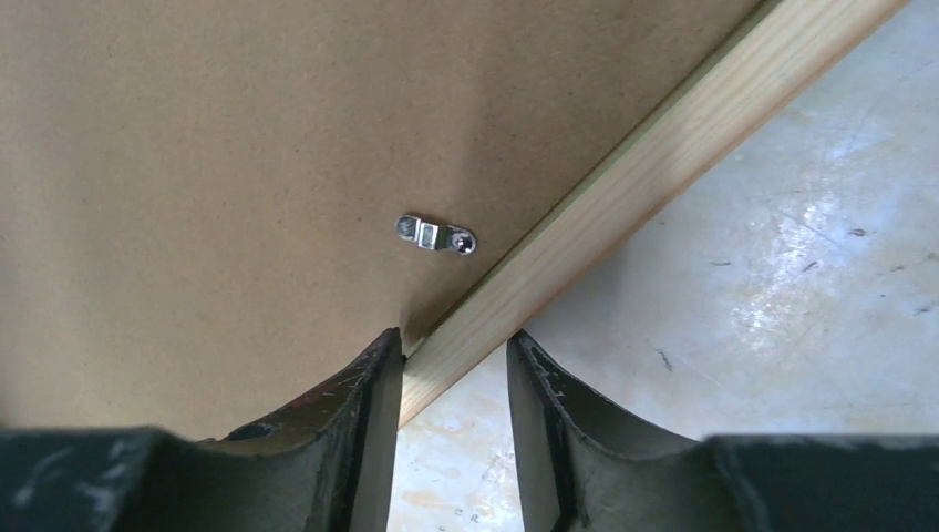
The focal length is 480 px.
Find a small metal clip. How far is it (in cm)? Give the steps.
Position in the image: (435, 237)
Edges: (396, 226), (475, 246)
Size in the image = sqrt((475 - 396)^2 + (246 - 226)^2) = 81 px
Physical size: about 2.3 cm
Depth = focal length * physical size / size in the image = 480 * 2.3 / 81 = 13.6 cm
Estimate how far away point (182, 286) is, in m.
0.18
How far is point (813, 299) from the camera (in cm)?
11.9
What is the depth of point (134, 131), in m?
0.16
